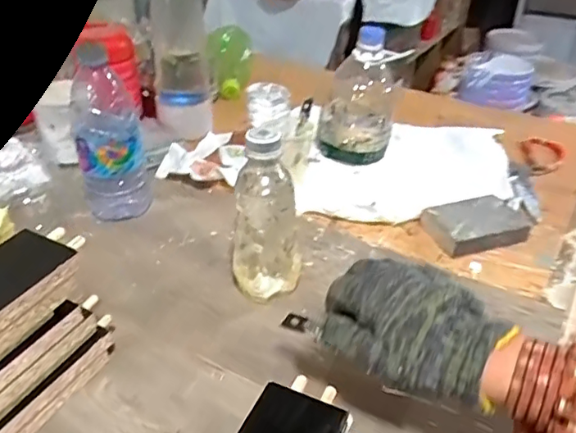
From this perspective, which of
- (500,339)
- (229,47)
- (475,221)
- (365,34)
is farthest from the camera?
(229,47)

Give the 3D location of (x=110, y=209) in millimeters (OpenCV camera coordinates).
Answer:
(-208, -8, 636)

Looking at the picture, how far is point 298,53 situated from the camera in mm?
1598

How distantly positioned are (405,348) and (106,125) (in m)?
0.39

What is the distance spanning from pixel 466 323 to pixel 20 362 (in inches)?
11.75

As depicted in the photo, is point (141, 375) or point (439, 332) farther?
point (141, 375)

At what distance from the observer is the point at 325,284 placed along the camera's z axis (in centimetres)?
54.9

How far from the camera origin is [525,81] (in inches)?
66.46

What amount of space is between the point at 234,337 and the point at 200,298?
0.06 m

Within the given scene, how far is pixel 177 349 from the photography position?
0.47 metres

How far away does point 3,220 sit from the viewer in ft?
1.77

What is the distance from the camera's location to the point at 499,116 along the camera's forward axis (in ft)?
2.79

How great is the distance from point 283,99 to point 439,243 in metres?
0.32

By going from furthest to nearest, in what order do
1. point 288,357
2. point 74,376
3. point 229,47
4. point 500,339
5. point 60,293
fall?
point 229,47 > point 288,357 > point 74,376 > point 60,293 > point 500,339

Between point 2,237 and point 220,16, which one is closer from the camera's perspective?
point 2,237

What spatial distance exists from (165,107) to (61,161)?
159 millimetres

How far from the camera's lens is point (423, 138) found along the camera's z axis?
827mm

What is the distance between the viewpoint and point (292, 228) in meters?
0.48

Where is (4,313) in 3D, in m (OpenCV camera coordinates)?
(-0.181, 0.062, 0.347)

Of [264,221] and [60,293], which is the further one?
[264,221]

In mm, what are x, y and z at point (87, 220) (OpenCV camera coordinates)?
(-231, 4, 625)

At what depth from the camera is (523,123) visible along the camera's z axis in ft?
2.77

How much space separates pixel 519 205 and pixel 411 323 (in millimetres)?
383
